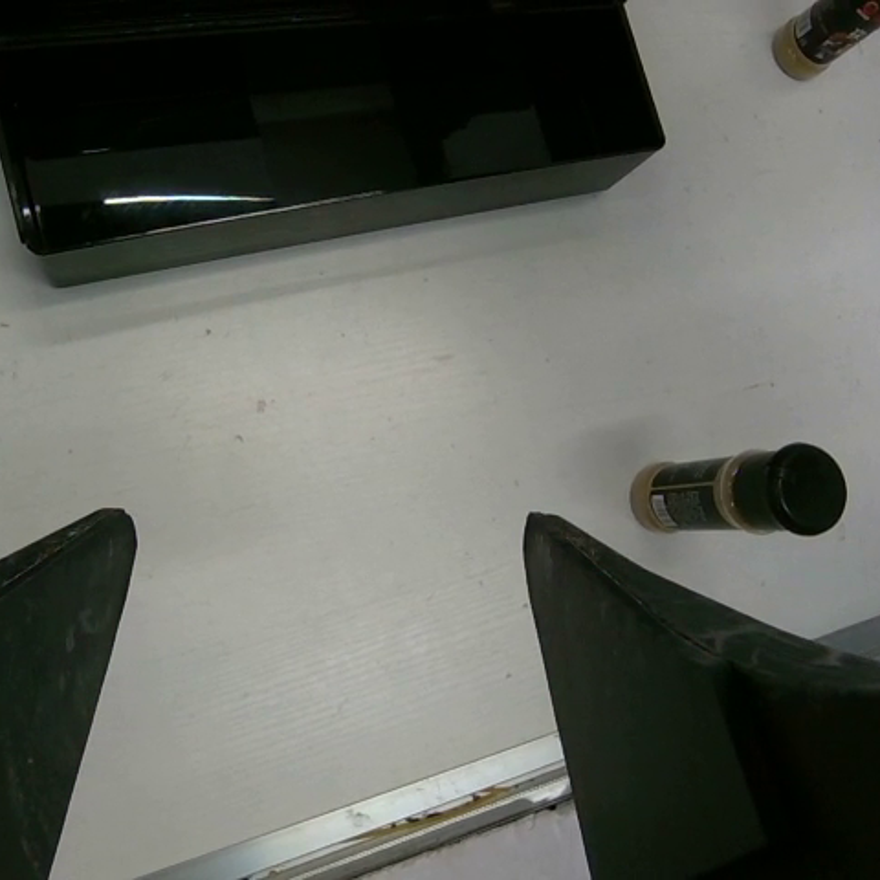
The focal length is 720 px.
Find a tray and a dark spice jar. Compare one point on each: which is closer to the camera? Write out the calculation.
Tray: at (330, 149), depth ≈ 38.3 cm
Dark spice jar: at (732, 492), depth ≈ 33.0 cm
Comparison: 33.0 < 38.3
Closer: dark spice jar
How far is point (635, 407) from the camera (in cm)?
41.4
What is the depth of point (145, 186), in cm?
35.8
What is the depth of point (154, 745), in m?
0.335
